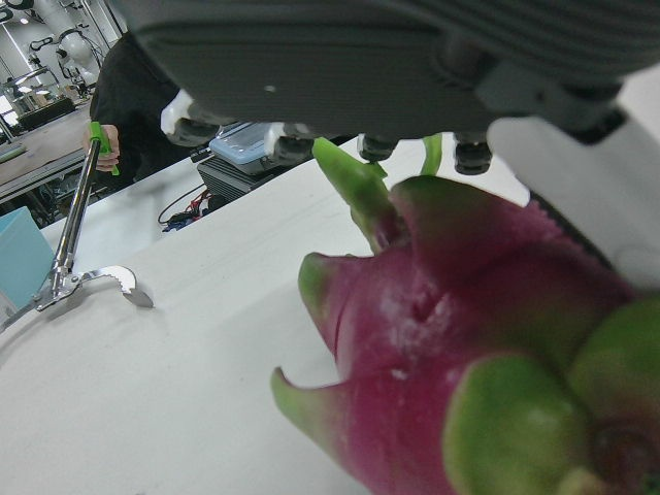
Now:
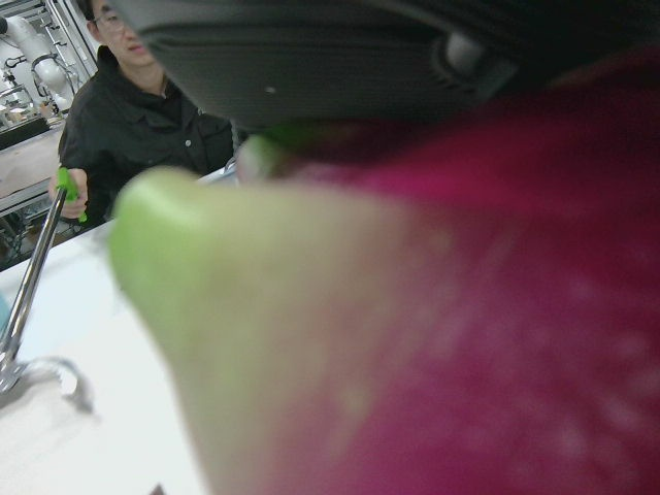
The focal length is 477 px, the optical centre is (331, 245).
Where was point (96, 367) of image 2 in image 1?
[152, 275]
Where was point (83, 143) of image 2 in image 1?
[113, 104]
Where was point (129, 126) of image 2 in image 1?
[159, 85]
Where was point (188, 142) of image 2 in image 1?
hidden
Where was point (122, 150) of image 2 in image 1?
[153, 109]
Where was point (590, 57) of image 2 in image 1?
on the gripper
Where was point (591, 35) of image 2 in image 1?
on the gripper
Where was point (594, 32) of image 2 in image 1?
on the gripper
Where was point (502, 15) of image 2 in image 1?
on the gripper
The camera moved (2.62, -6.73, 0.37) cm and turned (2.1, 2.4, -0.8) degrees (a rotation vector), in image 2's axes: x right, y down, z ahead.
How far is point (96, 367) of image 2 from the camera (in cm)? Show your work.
Same point in image 1: (152, 275)
Lens distortion: small
Without the rotation = (152, 275) rotated by (-2.1, -2.4, 0.8) degrees = (128, 291)
Disparity in y = 291 − 367 = -76 px
Pixels from centre = 291 − 245 = 46 px
Depth = (focal length × move down − pixels from centre × move ahead) ÷ disparity = (477 × (-6.73) − 46 × 0.37) ÷ (-76) = (-3210.21 − 17.02) ÷ (-76) = -3227.23 ÷ (-76) = 42.5 cm
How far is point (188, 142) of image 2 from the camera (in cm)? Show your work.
Same point in image 1: hidden, so can't triangulate
Estimated depth ≈ 126.4 cm
